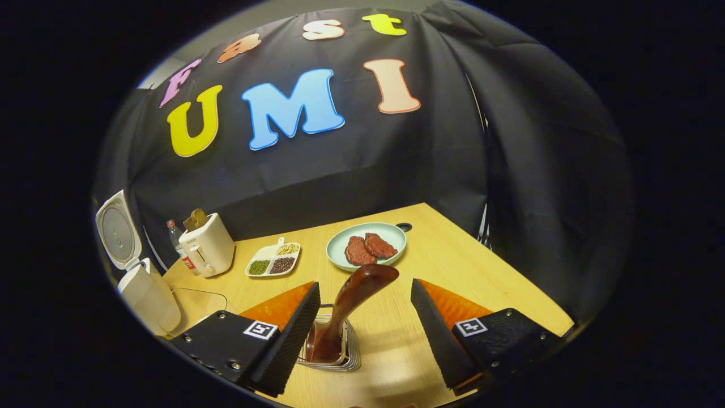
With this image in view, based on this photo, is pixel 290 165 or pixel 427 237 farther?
pixel 290 165

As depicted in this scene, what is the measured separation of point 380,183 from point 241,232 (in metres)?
0.609

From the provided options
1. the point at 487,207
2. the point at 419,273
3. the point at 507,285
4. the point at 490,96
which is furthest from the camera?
the point at 487,207

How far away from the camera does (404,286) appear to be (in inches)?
11.95

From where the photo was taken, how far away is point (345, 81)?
20.94 inches

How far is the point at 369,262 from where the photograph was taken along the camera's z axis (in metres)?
0.375

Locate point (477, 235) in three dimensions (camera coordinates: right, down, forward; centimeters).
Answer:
(50.2, 14.5, 69.2)

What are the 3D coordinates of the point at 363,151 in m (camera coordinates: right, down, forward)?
(-0.003, -0.222, 0.620)

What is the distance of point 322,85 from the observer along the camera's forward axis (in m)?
0.525

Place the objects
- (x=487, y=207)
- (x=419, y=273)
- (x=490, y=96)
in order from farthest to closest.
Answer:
1. (x=487, y=207)
2. (x=490, y=96)
3. (x=419, y=273)

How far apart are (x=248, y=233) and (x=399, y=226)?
58.8 cm

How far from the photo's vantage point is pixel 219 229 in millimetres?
473

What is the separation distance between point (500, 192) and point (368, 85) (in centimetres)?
68.1

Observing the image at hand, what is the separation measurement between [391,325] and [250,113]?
0.824m

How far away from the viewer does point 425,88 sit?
0.555 metres

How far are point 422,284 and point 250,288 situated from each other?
0.435m

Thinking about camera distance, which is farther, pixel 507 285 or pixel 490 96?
pixel 490 96

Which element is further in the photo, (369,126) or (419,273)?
(369,126)

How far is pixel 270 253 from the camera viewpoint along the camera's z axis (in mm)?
492

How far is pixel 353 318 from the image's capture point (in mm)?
252

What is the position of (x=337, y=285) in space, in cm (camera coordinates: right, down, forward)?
(-5.5, 18.5, 34.1)

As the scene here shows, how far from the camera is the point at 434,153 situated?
63.7 centimetres

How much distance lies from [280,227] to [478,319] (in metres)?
0.701
